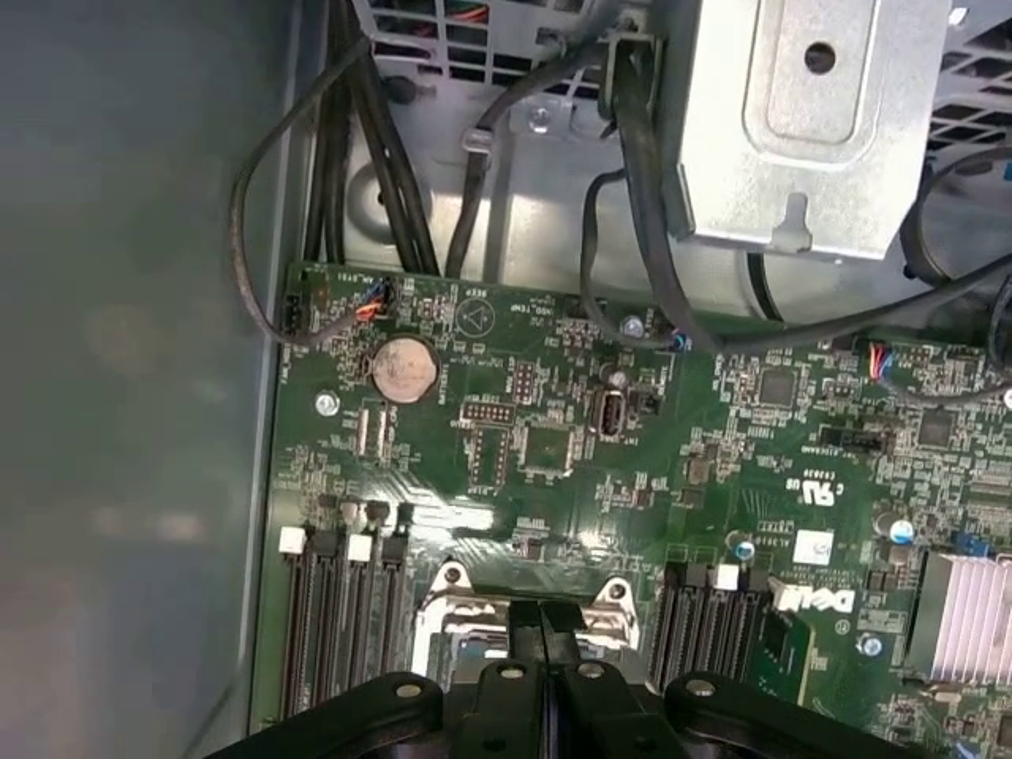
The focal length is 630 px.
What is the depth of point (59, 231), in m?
0.093
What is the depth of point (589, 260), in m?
0.211
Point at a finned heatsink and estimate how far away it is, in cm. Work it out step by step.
Position in the image: (965, 617)
Edges: (957, 684), (962, 556)
Size in the image = √((962 - 957)² + (684 - 556)²) = 128 px
True size ≈ 4.5 cm
Depth = focal length · true size / size in the image = 630 · 4.5 / 128 = 22.1 cm
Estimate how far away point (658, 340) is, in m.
0.206
